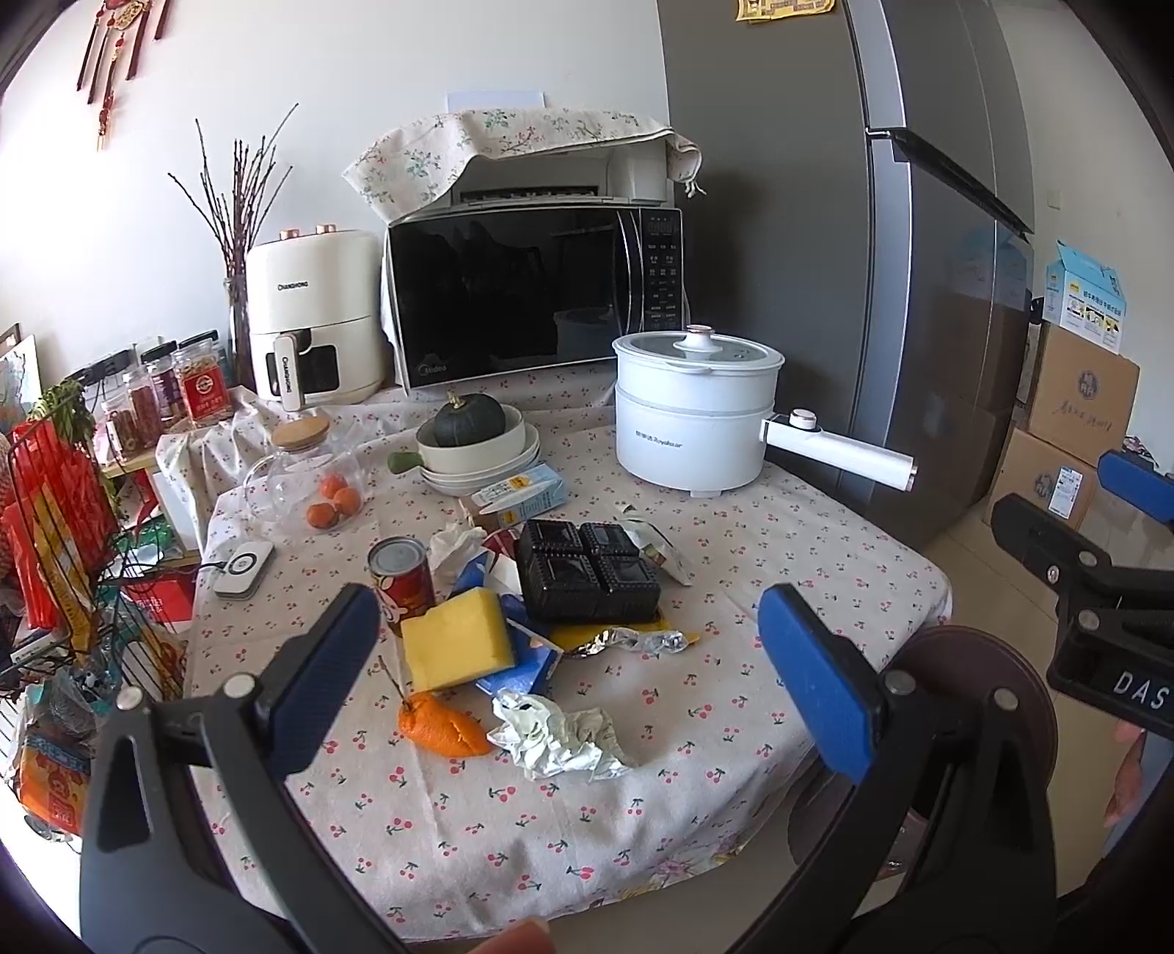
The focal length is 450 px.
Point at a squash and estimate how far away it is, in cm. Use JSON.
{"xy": [470, 419], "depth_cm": 57.3}
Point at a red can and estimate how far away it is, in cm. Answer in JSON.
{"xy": [397, 561], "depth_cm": 34.4}
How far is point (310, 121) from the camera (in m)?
0.599
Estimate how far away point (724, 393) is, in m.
0.496
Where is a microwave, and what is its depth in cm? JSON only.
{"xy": [523, 286], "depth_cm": 60.7}
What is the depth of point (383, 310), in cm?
62.8
